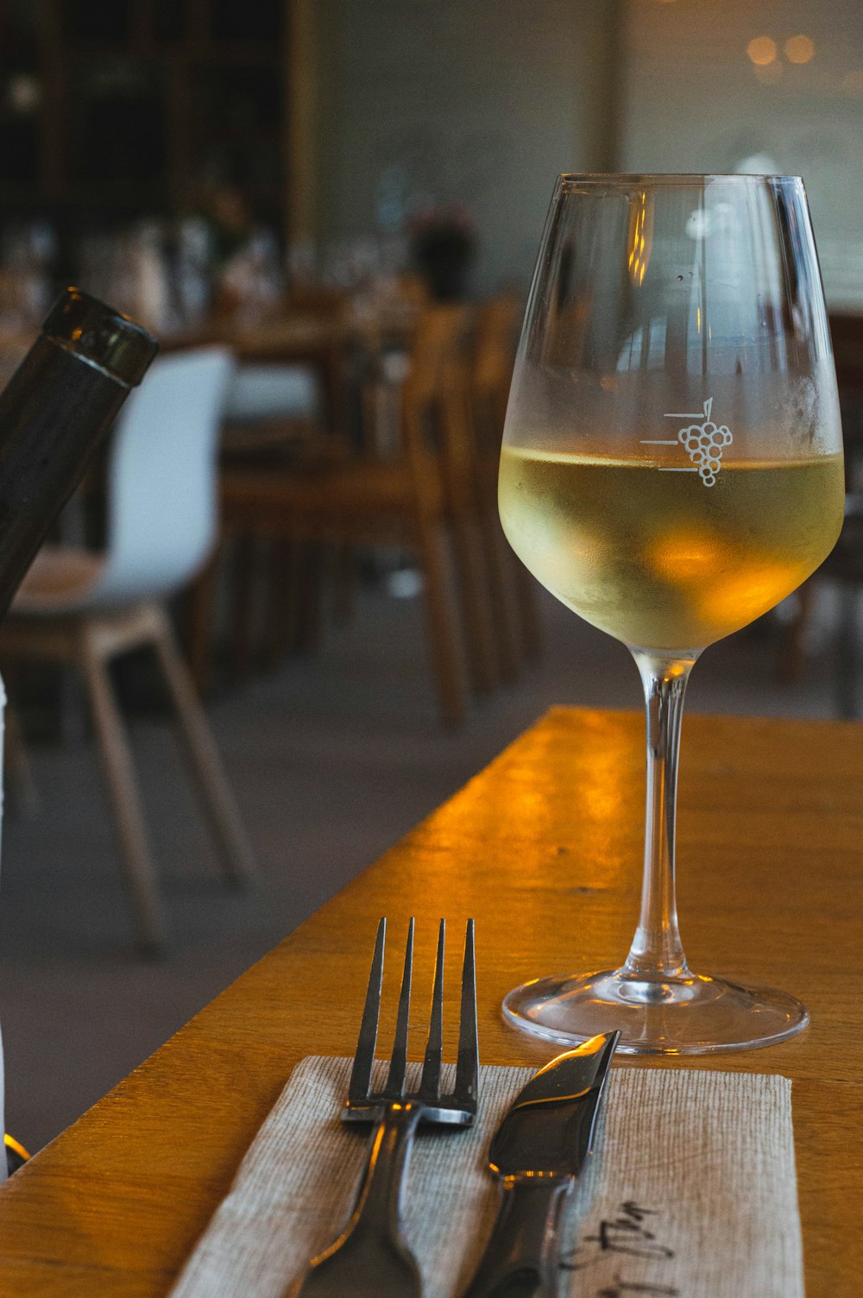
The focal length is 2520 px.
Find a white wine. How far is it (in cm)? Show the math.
Pixel: (669, 538)
Endpoints: (507, 535), (834, 543)
Size in pixels = √((834 − 507)² + (543 − 535)²) = 327 px
Actual size ≈ 8.3 cm
Depth = focal length × actual size ÷ size in pixels = 2520 × 8.3 ÷ 327 = 64.0 cm
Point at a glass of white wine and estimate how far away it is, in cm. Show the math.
Pixel: (669, 500)
Endpoints: (656, 1051), (682, 175)
Size in pixels = √((682 − 656)² + (1051 − 175)²) = 876 px
Actual size ≈ 22.0 cm
Depth = focal length × actual size ÷ size in pixels = 2520 × 22.0 ÷ 876 = 63.3 cm
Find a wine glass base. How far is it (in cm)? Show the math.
Pixel: (654, 1011)
Endpoints: (504, 1004), (808, 1019)
Size in pixels = √((808 − 504)² + (1019 − 1004)²) = 304 px
Actual size ≈ 7.8 cm
Depth = focal length × actual size ÷ size in pixels = 2520 × 7.8 ÷ 304 = 64.7 cm
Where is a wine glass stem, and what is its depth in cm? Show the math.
Pixel: (659, 818)
Endpoints: (654, 979), (664, 654)
Size in pixels = √((664 − 654)² + (979 − 654)²) = 325 px
Actual size ≈ 8.5 cm
Depth = focal length × actual size ÷ size in pixels = 2520 × 8.5 ÷ 325 = 65.9 cm
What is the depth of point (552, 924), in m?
0.728
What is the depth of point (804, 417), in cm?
63.1
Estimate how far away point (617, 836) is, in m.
0.817
